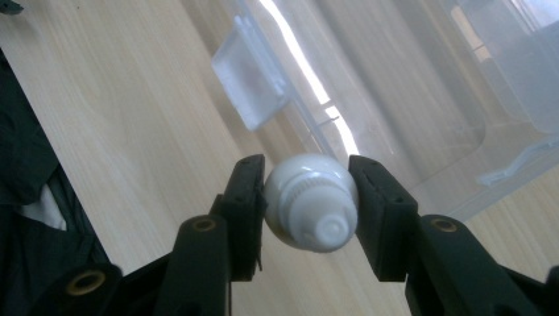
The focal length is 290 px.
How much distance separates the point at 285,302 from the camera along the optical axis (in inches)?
10.81

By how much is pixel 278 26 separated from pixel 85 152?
22.9 centimetres

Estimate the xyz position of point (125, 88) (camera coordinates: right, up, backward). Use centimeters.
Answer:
(-15.2, 6.9, -28.3)

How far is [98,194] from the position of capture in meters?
0.27

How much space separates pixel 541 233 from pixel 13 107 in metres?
0.63

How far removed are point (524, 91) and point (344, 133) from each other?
19.7cm

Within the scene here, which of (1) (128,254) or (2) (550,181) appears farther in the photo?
(2) (550,181)

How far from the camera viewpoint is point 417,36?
0.30 meters

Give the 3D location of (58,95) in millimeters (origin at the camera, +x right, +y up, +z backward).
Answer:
(-217, 62, -280)

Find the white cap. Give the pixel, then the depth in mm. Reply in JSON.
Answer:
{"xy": [311, 200], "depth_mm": 76}

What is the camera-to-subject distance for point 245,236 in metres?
0.07

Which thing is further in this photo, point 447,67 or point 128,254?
point 447,67

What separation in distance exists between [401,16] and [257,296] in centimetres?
32.0

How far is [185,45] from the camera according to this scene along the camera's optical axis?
28.9 centimetres

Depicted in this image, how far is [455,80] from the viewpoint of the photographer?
0.975 ft

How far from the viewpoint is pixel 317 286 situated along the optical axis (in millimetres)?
277

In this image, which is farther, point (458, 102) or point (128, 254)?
point (458, 102)

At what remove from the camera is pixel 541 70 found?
0.990 ft
